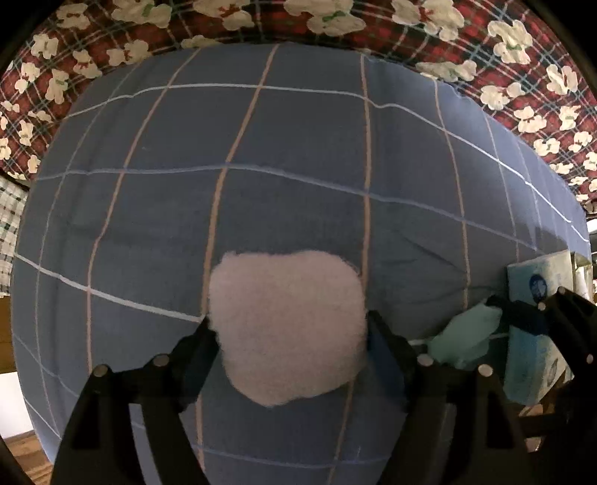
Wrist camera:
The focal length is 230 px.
Need depth of pixel (200, 378) from the camera.

7.8cm.

I'd like to know the distance between pixel (417, 82) and pixel (325, 277).

23.8cm.

Tell me if pixel (124, 307) is beyond 8cm from the camera. Return a boolean.

True

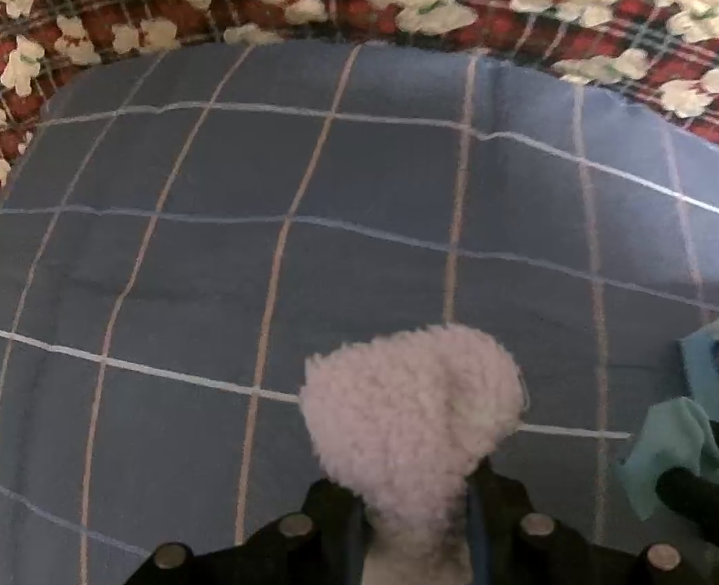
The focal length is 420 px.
Need depth of pixel (606, 455) from the camera.

17.4cm.

I'd like to know the distance between pixel (661, 29) and pixel (278, 131).

28.6cm.

Tell me if pixel (229, 75) is beyond 12cm from the camera. Return a boolean.

True

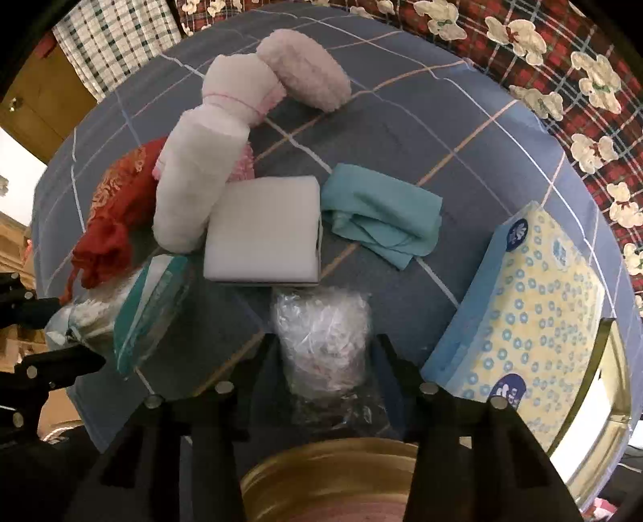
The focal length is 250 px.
Need depth of pixel (235, 83) from the camera.

10.3cm.

I'd like to know the distance between pixel (445, 437) and pixel (151, 365).

16.3cm.

Tell me if pixel (262, 470) is beyond 20cm from the camera. Return a boolean.

False

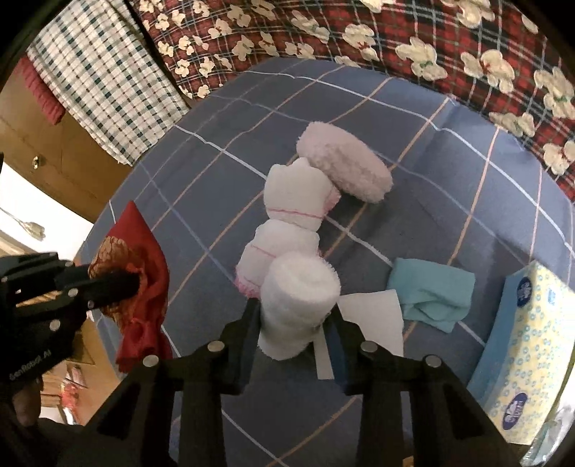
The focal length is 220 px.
Need depth of pixel (439, 269) from the camera.

13.2cm.

I'd like to know the distance between pixel (247, 265) and pixel (439, 269).

13.4cm.

Tell me if pixel (256, 319) is beyond 5cm from the camera. Return a boolean.

True

